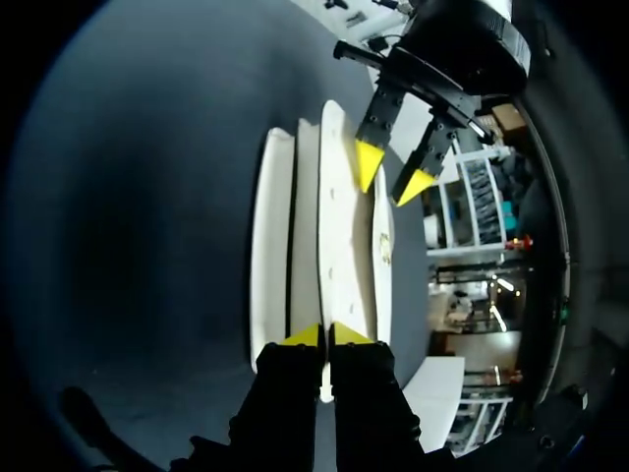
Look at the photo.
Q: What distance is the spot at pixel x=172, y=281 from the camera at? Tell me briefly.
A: Seen from the camera, the spot at pixel x=172, y=281 lies at a depth of 9.3 cm.
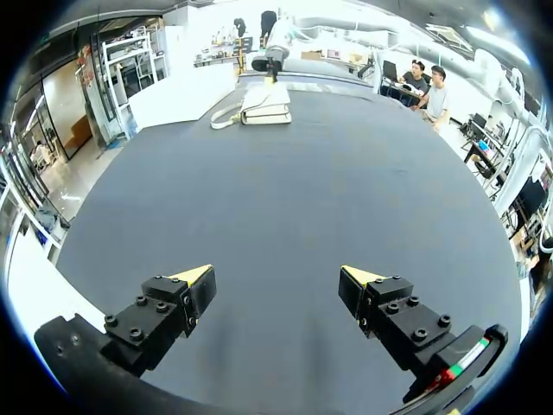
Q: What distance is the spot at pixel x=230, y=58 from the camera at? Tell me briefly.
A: Seen from the camera, the spot at pixel x=230, y=58 lies at a depth of 338.0 cm.
